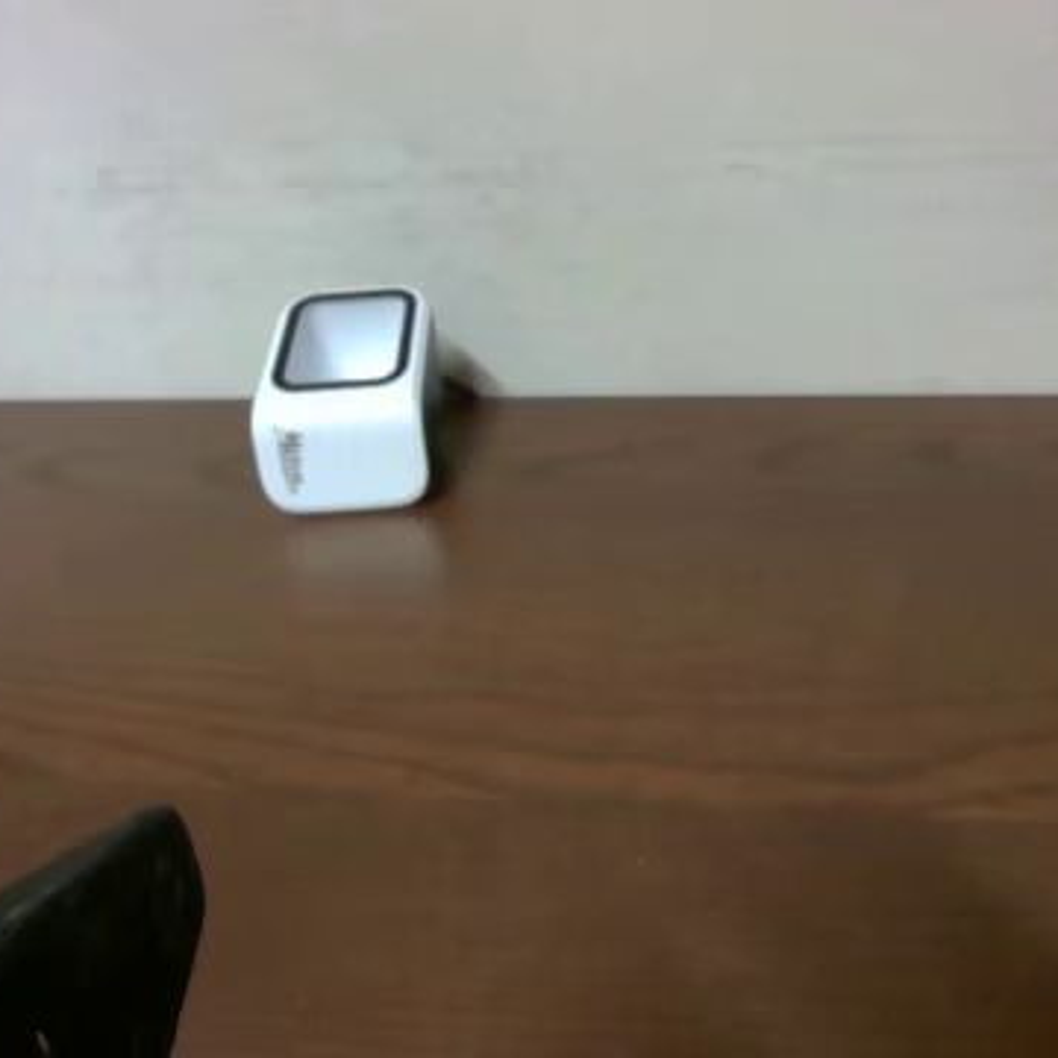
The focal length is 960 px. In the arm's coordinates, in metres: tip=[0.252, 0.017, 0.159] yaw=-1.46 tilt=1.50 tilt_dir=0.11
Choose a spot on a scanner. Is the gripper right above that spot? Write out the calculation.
Scanner: pixel (345, 398)
Spot straight below the gripper: below the picture
Error right in the picture ~ -0.160 m
Error up in the picture ~ 0.381 m
Picture right, in the arm's axes = (cos(yaw), sin(yaw)) = (cos(-1.46), sin(-1.46)) = (0.111, -0.994)
Picture up, in the arm's axes = (-sin(yaw), cos(yaw)) = (0.994, 0.111)
Move = error right * picture right + error up * picture up = -0.160 * (0.111, -0.994) + 0.381 * (0.994, 0.111) = (0.361, 0.201) m
Goal = tip + move = (0.252, 0.017) + (0.361, 0.201) = (0.613, 0.218) m
Length of the move = sqrt(0.361**2 + 0.201**2) = 0.413 m
Lined up (within 0.02 m)? 0.413 >= 0.02, so no
